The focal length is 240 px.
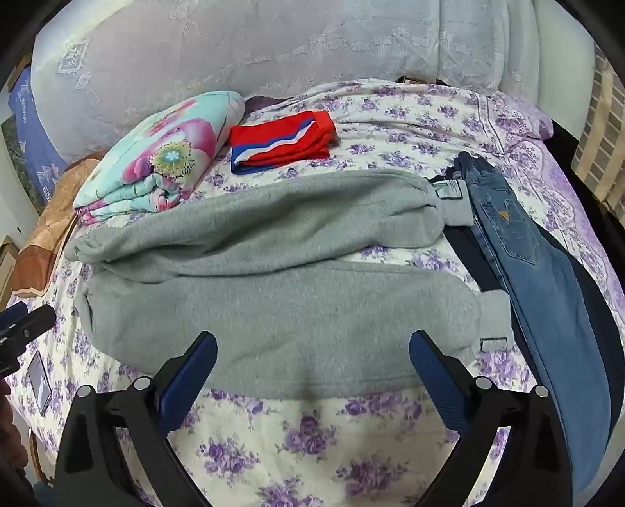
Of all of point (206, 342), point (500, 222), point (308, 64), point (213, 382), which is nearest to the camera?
point (206, 342)

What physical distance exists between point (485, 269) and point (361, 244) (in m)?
0.193

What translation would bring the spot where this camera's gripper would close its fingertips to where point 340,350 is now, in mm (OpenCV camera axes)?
(28, 53, 115)

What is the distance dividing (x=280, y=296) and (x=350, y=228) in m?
0.138

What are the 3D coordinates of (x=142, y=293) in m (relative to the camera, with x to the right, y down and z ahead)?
(-0.239, 0.039, 0.276)

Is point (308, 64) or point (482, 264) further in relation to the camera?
point (308, 64)

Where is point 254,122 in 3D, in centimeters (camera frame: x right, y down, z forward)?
(-17.6, -42.9, 61.4)

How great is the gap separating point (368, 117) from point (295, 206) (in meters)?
0.394

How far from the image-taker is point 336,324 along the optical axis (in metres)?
0.263

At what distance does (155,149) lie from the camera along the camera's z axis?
0.382 m

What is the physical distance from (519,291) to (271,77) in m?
0.799

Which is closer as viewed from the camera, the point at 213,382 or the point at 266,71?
the point at 213,382

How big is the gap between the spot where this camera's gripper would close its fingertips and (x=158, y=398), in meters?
0.088

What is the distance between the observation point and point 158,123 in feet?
1.585

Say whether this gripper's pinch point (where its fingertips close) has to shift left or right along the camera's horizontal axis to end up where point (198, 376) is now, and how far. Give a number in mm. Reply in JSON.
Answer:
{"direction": "left", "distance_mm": 51}

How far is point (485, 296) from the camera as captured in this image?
24.5 centimetres

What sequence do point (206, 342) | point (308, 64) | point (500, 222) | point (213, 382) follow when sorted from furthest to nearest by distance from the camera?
point (308, 64) → point (500, 222) → point (213, 382) → point (206, 342)

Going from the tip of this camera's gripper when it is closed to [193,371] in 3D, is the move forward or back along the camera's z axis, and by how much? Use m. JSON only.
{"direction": "back", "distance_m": 0.044}

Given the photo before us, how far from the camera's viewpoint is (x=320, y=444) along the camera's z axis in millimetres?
190

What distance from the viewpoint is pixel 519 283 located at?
241mm

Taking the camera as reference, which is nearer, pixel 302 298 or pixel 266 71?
pixel 302 298

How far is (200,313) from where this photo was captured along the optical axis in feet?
0.926

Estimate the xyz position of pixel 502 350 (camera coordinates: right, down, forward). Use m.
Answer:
(0.239, 0.106, 0.219)

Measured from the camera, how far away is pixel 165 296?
10.86 inches

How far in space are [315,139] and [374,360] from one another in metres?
0.451

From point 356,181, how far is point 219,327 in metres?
0.277

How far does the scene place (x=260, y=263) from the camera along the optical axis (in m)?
0.297
